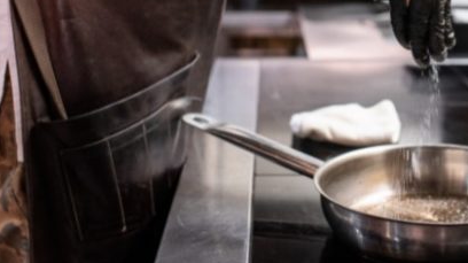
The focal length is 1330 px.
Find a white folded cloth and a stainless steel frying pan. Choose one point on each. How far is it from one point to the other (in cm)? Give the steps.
White folded cloth: at (349, 124), depth ≈ 156.8 cm
Stainless steel frying pan: at (421, 196), depth ≈ 138.5 cm
Gap in the image plane ≈ 9.9 cm
Depth gap = 156.8 − 138.5 = 18.3 cm
Total distance = √(gap in the image plane² + depth gap²) = √(9.9² + 18.3²) = 20.8 cm
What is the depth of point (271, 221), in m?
1.35
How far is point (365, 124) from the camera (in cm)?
157.3
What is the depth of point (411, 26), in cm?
139.5
